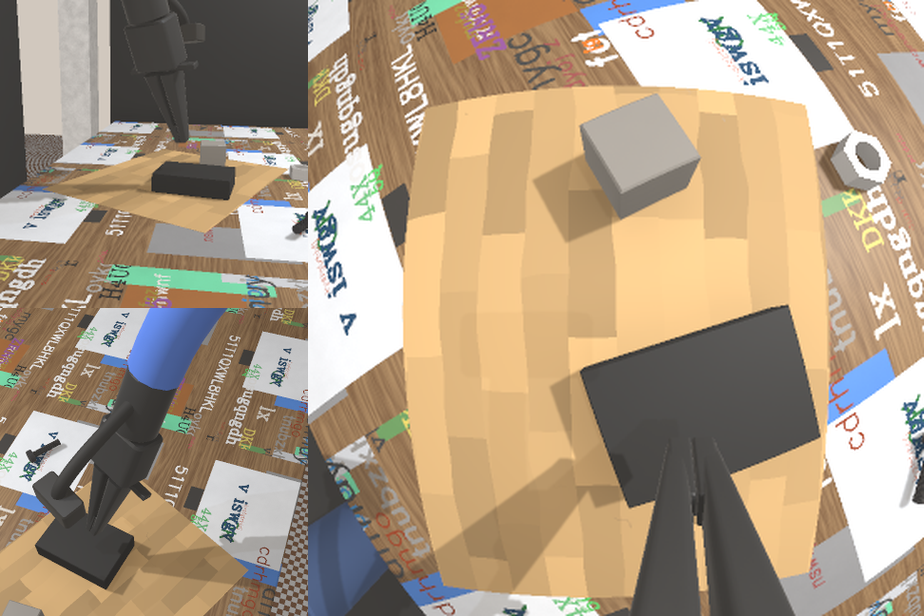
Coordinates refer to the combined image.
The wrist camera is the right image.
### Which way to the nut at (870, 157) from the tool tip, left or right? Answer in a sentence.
To line up with the nut at (870, 157), the gripper must shift right.

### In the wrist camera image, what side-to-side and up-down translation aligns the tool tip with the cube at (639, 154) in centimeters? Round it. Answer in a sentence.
For the TCP to aim directly at the cube at (639, 154), the required in-plane correction is 2cm left and 10cm up.

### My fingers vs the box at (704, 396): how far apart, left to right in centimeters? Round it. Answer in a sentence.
The left-right offset of the box at (704, 396) with respect to the end effector is 1cm right.

